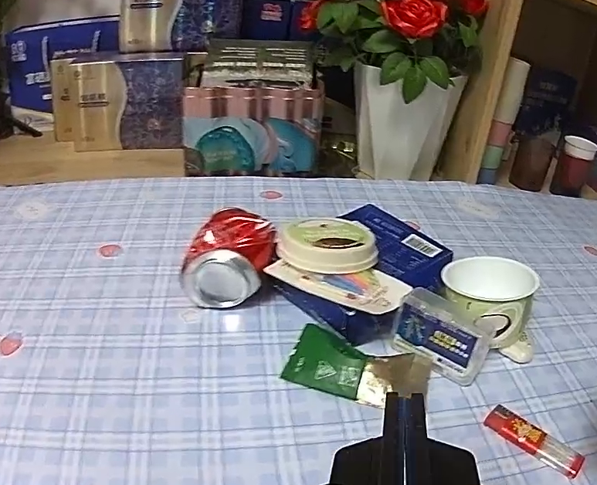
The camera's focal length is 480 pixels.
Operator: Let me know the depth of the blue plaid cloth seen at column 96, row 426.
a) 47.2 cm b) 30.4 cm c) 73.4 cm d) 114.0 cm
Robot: b
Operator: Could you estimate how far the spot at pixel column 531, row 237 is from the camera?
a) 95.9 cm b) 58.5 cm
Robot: b
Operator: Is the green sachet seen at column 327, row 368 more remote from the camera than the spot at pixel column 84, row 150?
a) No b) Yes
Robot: a
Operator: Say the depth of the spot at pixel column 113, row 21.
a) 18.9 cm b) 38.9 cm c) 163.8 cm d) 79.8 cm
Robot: d
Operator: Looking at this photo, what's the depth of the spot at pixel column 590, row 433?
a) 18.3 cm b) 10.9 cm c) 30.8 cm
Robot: c
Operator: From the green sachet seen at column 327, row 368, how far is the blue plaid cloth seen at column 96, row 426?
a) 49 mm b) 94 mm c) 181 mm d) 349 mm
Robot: c
